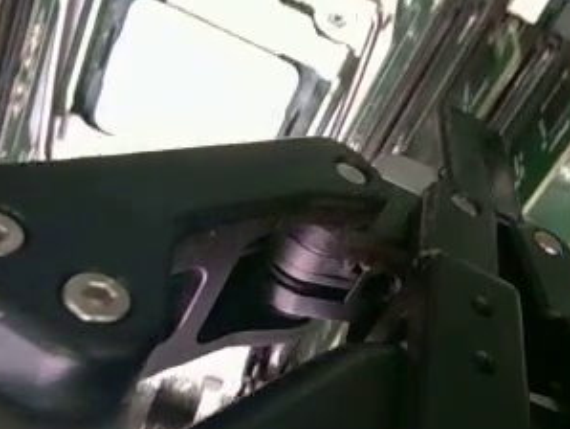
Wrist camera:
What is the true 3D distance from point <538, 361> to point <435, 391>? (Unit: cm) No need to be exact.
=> about 4 cm
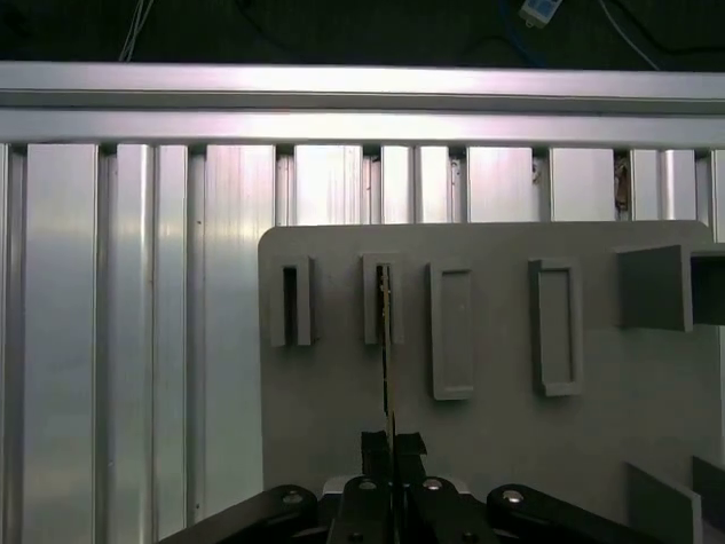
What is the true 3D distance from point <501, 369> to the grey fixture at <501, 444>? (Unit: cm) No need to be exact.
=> about 3 cm
